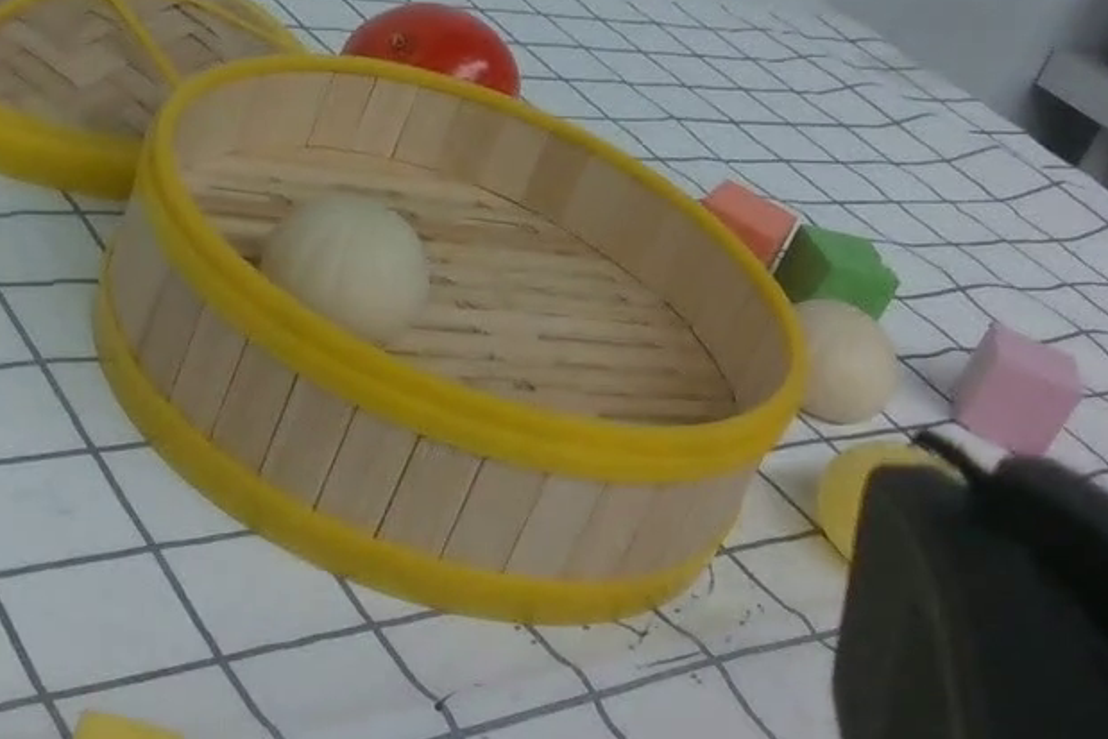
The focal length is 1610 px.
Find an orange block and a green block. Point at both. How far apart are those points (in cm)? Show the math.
Orange block: pixel (768, 215), depth ≈ 69.0 cm
Green block: pixel (833, 269), depth ≈ 64.5 cm
Offset in the image plane ≈ 2.4 cm
Depth offset = 69.0 − 64.5 = 4.5 cm
Distance = √(offset in the image plane² + depth offset²) = √(2.4² + 4.5²) = 5.1 cm
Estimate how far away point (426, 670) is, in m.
0.42
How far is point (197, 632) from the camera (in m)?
0.41
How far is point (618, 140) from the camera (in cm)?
80.1
